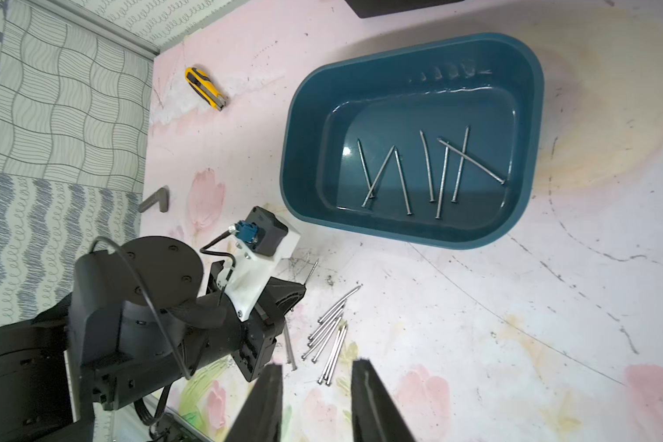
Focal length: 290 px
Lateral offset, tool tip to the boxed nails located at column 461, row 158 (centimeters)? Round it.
right by 14
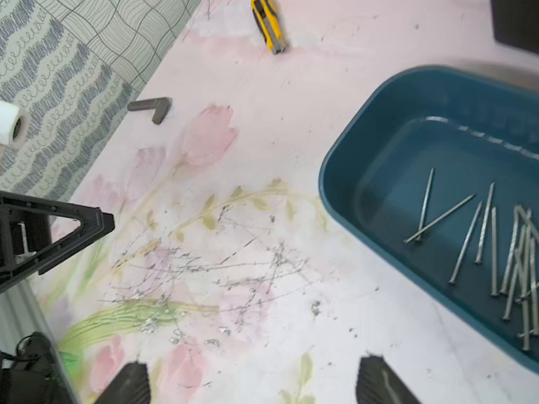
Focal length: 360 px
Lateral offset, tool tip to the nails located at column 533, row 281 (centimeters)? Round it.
right by 22
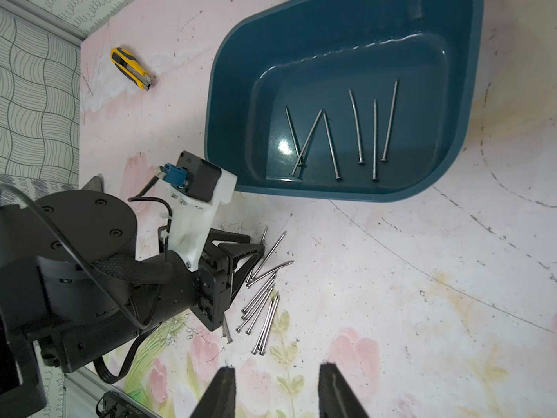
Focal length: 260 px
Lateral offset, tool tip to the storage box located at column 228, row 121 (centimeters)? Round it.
left by 6
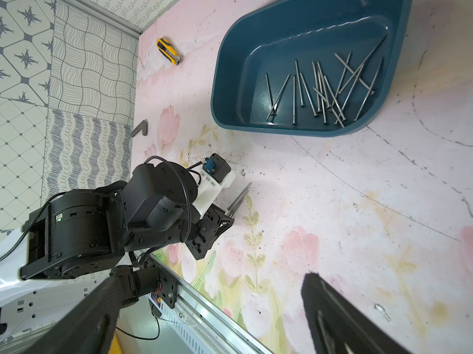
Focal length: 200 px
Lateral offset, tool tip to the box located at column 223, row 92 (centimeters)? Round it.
right by 2
